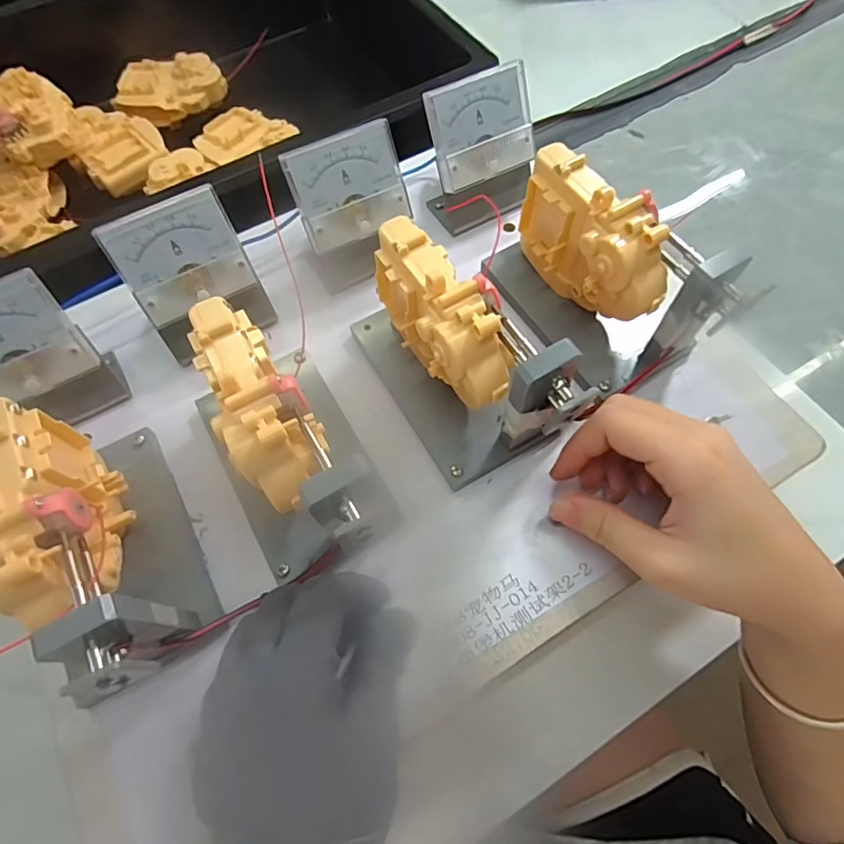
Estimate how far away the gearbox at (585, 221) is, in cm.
27.8
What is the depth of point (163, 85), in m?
0.478
